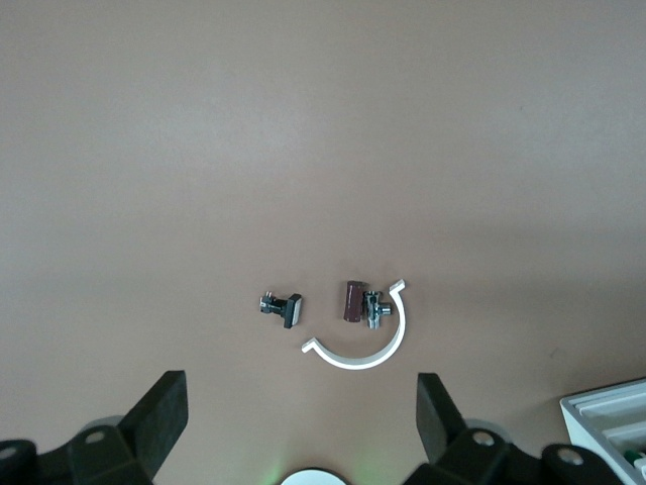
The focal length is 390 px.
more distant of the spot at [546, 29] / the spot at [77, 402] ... the spot at [77, 402]
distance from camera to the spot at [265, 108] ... 59.2 centimetres
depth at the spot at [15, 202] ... 65.8 centimetres
